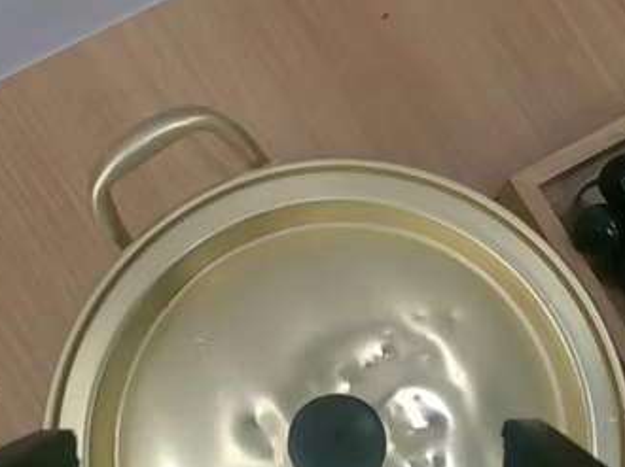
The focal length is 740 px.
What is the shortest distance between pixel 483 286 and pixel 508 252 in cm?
1.3

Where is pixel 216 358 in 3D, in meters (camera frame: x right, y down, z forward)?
(-0.028, 0.038, 0.223)

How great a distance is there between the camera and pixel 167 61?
13.01 inches

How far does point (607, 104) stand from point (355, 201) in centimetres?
15.0

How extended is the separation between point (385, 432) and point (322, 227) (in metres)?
0.071

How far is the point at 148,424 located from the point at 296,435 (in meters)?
0.055

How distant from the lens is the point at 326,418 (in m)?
0.186

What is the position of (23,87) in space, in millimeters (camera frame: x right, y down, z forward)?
(-121, -61, 329)

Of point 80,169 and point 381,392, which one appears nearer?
point 381,392

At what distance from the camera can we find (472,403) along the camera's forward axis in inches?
8.19

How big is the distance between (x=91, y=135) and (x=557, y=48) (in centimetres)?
20.4

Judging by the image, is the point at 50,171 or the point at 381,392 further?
the point at 50,171

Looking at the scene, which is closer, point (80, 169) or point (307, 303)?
point (307, 303)

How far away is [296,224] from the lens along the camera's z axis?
0.234 metres

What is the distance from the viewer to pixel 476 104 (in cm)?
31.8

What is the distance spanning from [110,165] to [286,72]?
12.8cm

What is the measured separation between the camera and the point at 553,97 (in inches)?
12.51

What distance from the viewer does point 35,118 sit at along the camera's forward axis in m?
0.325

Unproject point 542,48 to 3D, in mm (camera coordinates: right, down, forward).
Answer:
(101, -82, 324)

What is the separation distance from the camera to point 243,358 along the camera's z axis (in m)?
0.221

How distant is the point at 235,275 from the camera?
231 millimetres
